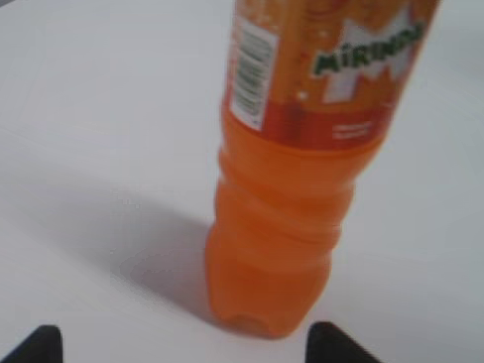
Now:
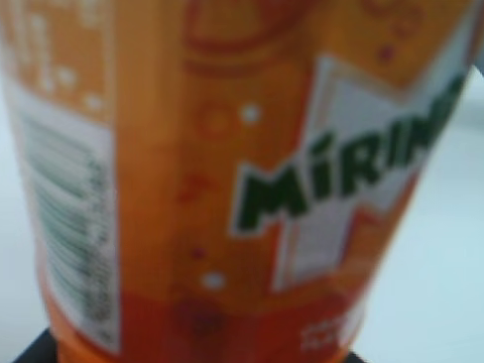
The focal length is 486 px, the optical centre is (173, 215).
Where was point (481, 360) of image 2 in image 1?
[454, 242]
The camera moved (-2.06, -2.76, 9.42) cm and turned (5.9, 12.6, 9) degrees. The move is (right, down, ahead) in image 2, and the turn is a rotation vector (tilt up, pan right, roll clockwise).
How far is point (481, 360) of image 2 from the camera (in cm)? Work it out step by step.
Same point in image 1: (454, 242)
Lens distortion: small
Corrected for the turn = (454, 242) rotated by (-5.9, -12.6, -9) degrees = (332, 255)
Disparity in x = 332 - 481 = -149 px
Pixels from centre = 332 - 173 = 159 px
Depth = (focal length * move right - pixels from centre * move ahead) / disparity = (486 * (-2.06) - 159 * 9.42) / (-149) = (-1001.16 - 1497.78) / (-149) = -2498.94 / (-149) = 16.8 cm
